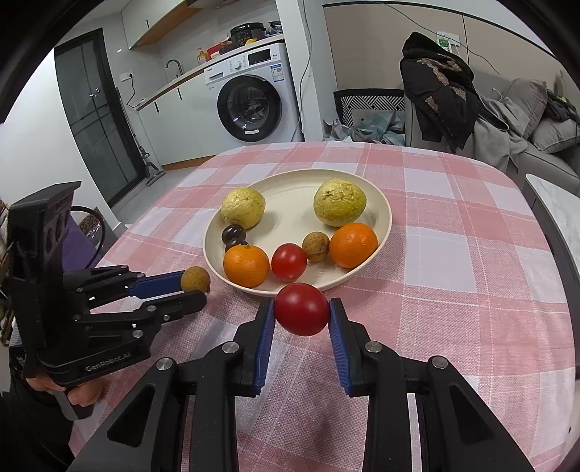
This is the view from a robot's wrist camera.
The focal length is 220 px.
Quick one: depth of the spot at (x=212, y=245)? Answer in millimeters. approximately 223 millimeters
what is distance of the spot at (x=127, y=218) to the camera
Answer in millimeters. approximately 1512 millimeters
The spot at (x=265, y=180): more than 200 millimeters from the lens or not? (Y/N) Y
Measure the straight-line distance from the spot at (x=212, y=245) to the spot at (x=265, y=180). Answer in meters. approximately 0.123 meters
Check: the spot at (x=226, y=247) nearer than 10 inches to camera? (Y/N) Y
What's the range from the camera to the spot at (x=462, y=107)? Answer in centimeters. approximately 59.3 centimeters
